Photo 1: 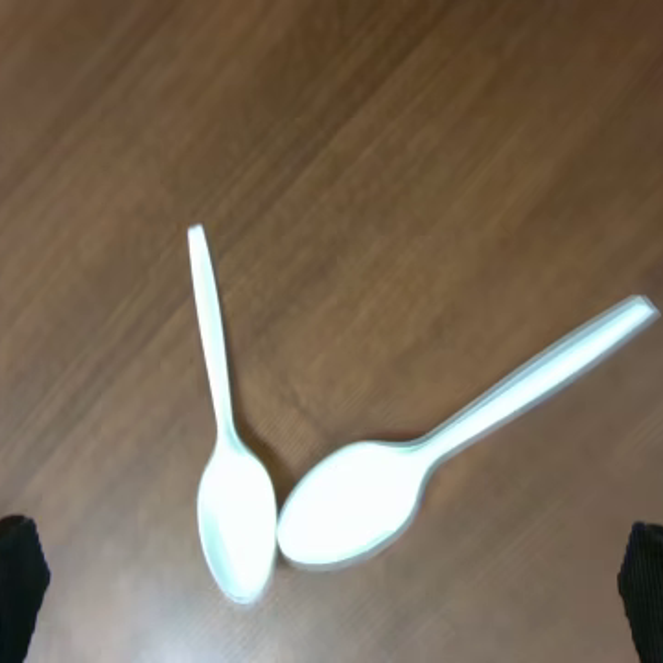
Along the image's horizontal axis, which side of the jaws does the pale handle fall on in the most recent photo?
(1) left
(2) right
2
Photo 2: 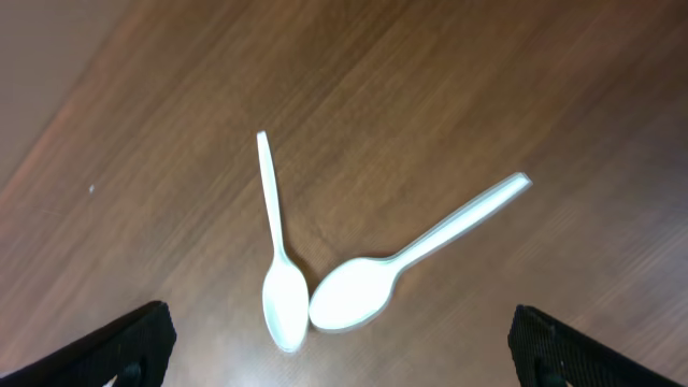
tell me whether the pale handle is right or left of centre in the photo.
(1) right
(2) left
1
